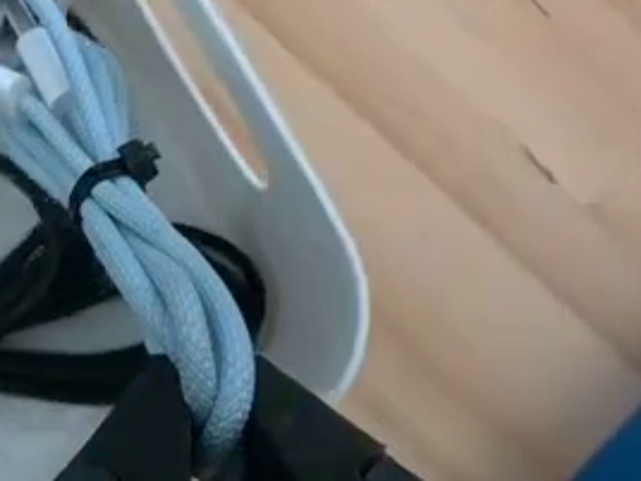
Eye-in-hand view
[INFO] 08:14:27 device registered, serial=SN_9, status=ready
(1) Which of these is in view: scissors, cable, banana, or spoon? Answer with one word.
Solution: Cable
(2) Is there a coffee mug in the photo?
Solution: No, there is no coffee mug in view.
(3) What's the depth to the surface at (414, 441) (inches)? Roughly is fine. Return JSON.
Solution: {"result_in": 9}
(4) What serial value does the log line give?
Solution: The log line gives the serial as SN_9.
(5) Guess how far the surface at (37, 439) is from the lens. Answer in inches. Roughly is fine. Return JSON.
Solution: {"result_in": 8}
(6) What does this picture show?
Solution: A bundled light blue braided cable is held at a black gripper over a white bin with black cables in it, on a light wooden surface.
(7) Estimate the distance from the camera to the black strap at (111, 175). Answer in inches. Roughly is fine. Return JSON.
Solution: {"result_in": 5}
